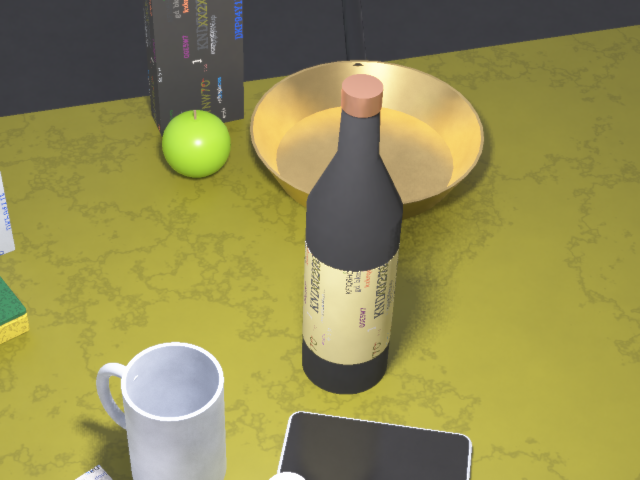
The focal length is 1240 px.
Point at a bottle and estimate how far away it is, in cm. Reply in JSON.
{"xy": [351, 252], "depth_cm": 95.2}
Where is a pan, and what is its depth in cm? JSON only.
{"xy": [411, 125], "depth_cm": 134.0}
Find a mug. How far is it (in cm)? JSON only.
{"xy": [170, 394], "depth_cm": 99.9}
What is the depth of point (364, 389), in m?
1.070
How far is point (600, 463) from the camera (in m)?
1.024
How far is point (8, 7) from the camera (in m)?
2.877
